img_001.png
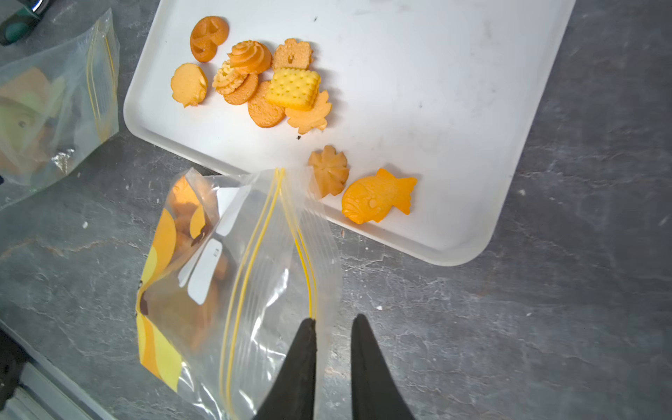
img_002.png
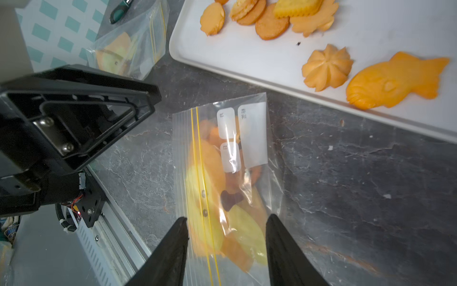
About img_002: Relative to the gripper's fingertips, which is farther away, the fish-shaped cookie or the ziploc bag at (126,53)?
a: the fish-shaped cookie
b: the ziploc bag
b
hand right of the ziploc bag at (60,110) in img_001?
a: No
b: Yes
b
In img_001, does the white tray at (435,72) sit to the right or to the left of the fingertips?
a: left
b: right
b
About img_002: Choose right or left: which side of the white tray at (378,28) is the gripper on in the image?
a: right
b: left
b
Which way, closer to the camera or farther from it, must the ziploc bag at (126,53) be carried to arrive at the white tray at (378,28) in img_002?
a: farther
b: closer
b
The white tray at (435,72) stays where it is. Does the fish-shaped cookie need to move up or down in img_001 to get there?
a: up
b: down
a
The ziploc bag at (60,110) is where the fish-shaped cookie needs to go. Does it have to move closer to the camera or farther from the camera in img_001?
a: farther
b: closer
a
